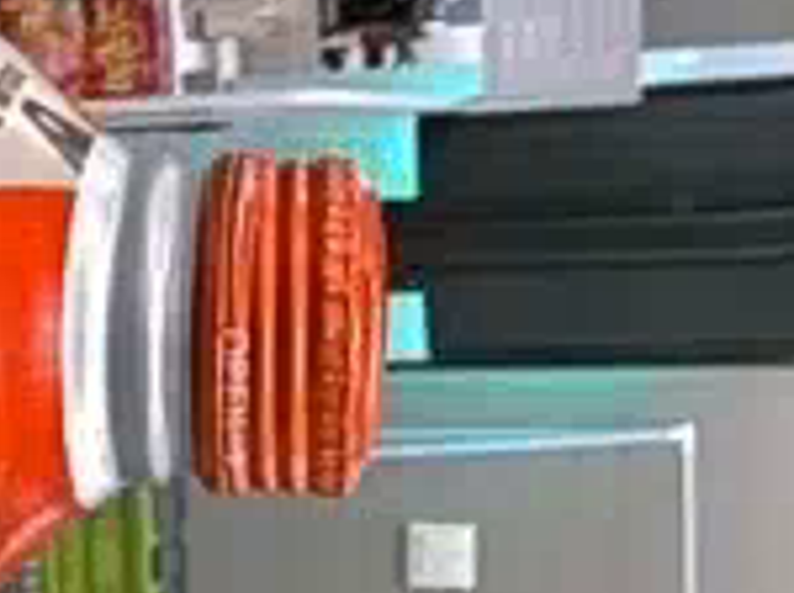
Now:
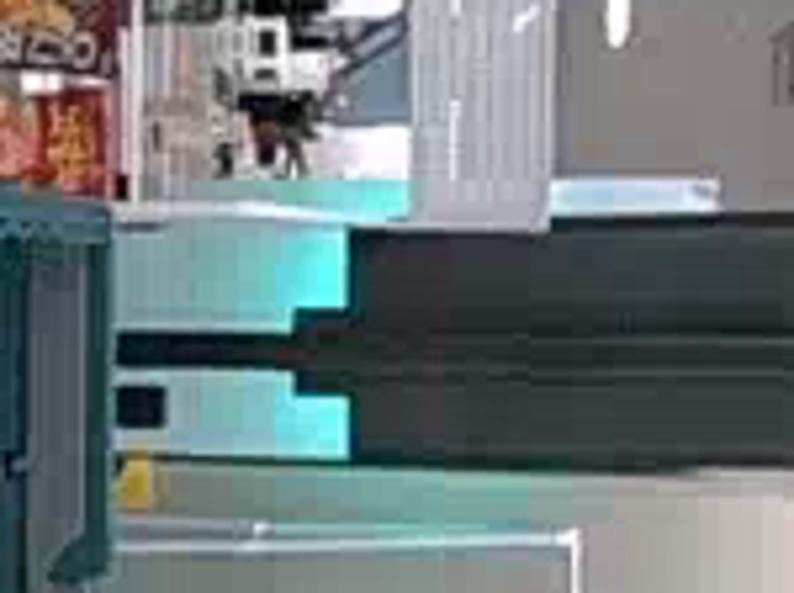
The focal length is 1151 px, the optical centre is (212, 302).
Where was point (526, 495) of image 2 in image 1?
[631, 390]
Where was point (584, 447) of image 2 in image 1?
[684, 336]
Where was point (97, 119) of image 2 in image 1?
[146, 12]
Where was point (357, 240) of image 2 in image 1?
[427, 125]
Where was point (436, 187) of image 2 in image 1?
[511, 63]
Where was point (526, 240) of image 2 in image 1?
[619, 114]
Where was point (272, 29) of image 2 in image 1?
out of view
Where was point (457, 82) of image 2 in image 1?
out of view
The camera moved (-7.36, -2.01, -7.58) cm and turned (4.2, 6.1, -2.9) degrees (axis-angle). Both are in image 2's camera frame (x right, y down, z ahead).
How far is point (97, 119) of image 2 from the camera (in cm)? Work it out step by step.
In image 1: (146, 12)
Lens distortion: small
Corrected for the turn = (146, 12) rotated by (-4.2, -6.1, 2.9) degrees = (37, 92)
Disparity in x = 37 - 97 = -60 px
Pixels from centre = 37 - 212 = -175 px
Depth = (focal length * move right - pixels from centre * move ahead) / disparity = (1151 * (-7.36) - (-175) * (-7.58)) / (-60) = (-8471.36 - 1326.5) / (-60) = -9797.86 / (-60) = 163.3 cm
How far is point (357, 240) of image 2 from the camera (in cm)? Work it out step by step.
In image 1: (427, 125)
Lens distortion: small
Corrected for the turn = (427, 125) rotated by (-4.2, -6.1, 2.9) degrees = (307, 220)
Disparity in x = 307 - 357 = -50 px
Pixels from centre = 307 - 212 = 95 px
Depth = (focal length * move right - pixels from centre * move ahead) / disparity = (1151 * (-7.36) - 95 * (-7.58)) / (-50) = (-8471.36 - (-720.1)) / (-50) = -7751.26 / (-50) = 155.0 cm
